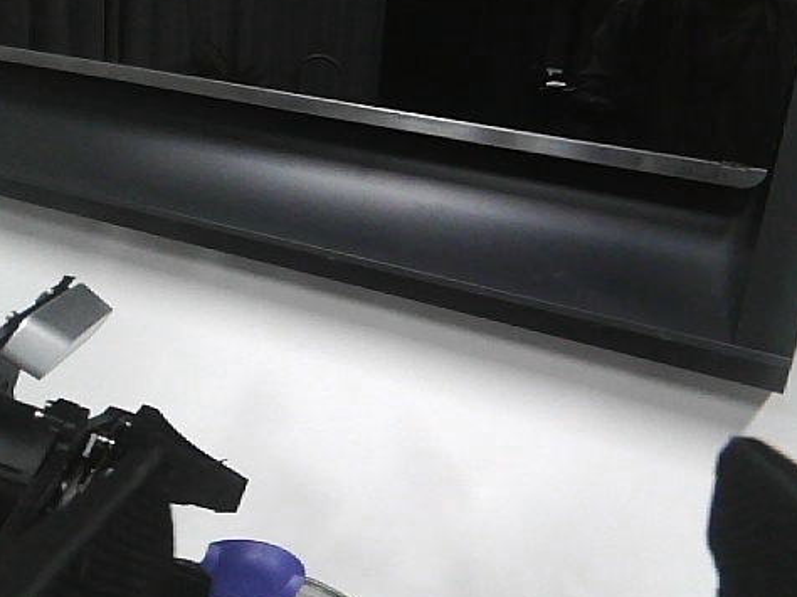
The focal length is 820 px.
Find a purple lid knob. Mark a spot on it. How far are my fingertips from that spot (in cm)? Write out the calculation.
Where the fingertips would meet: at (453, 503), depth ≈ 11.7 cm
Purple lid knob: at (258, 575), depth ≈ 42.7 cm
Forward = object depth − fingertip depth = 42.7 − 11.7 = 31.0 cm
Right of the fingertips ≈ -9.9 cm
Down from the fingertips ≈ 12.1 cm
Distance = √(forward² + right² + down²) = √(31.0² + (-9.9)² + 12.1²) = 34.7 cm
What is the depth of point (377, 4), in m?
0.602
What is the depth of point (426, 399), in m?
0.671
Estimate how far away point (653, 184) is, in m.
0.548
